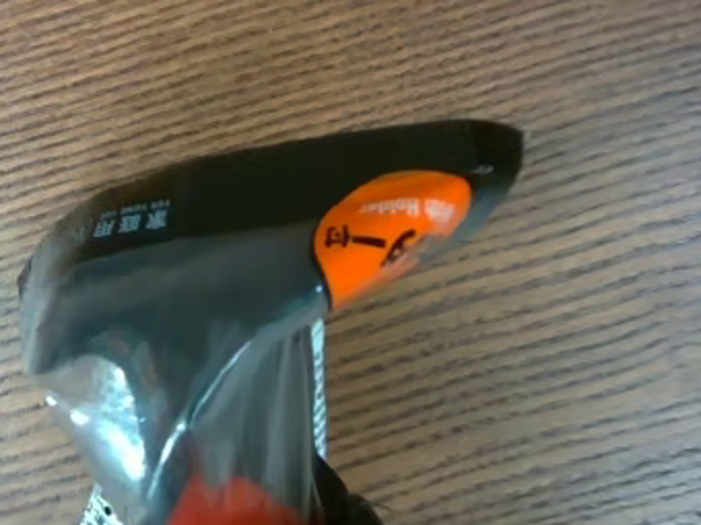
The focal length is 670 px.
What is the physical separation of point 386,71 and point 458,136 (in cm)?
1.5

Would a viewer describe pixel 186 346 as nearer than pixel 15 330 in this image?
Yes

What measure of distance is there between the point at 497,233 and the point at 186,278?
0.057 metres

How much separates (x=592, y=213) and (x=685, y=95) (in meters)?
0.023

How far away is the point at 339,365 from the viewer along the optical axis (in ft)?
0.362

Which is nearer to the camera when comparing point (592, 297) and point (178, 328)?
point (178, 328)

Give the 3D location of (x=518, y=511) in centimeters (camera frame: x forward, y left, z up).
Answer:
(11.6, -2.8, -4.2)

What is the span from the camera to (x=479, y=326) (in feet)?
0.370

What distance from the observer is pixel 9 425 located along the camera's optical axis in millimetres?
104

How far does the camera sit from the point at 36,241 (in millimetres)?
102

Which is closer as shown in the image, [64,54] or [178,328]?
[178,328]

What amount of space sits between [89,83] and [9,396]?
53 mm

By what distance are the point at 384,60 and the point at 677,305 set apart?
0.063 meters

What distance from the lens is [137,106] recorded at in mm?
103

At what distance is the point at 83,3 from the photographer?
0.330 ft

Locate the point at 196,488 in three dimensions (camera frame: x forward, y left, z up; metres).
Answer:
(0.067, 0.016, -0.023)

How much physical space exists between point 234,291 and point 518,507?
0.230 ft

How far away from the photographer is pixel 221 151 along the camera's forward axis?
0.105 metres

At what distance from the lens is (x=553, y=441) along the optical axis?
0.381 ft

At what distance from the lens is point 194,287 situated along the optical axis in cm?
7.4

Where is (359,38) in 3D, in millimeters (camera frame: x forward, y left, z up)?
(107, -1, 35)
